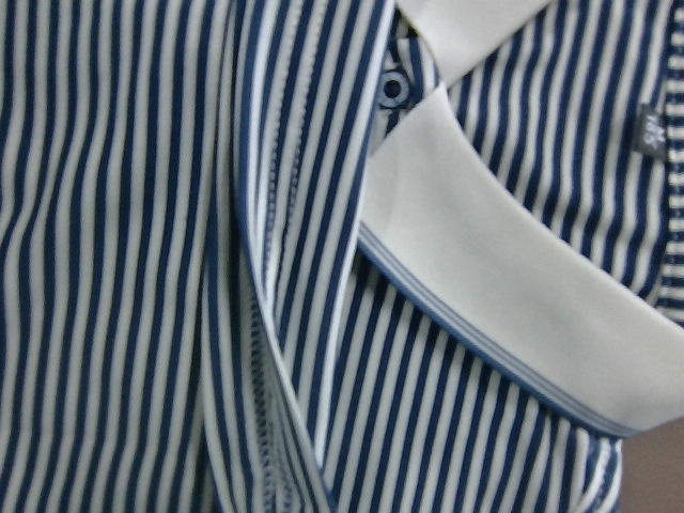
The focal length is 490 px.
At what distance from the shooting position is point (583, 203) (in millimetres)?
145

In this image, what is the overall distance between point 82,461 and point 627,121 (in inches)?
7.26

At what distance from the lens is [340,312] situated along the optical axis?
0.138 meters

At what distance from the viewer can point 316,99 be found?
0.443ft

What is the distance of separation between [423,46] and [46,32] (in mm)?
105

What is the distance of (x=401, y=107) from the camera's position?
0.464 feet

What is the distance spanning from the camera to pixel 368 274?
0.145m

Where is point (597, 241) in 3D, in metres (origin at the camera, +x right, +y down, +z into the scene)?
(0.075, -0.004, 0.146)

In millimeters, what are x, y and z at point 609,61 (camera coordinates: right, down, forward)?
(78, -57, 145)

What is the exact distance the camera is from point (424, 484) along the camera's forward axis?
0.476ft

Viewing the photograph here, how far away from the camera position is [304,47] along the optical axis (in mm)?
134

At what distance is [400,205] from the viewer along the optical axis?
0.141m

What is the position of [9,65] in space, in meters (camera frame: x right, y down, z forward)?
(-0.092, -0.052, 0.136)

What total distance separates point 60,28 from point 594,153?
0.512ft

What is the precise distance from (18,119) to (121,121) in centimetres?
2.9

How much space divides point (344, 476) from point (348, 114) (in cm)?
10.4

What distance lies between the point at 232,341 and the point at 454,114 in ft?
0.300

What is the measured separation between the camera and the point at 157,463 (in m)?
0.140
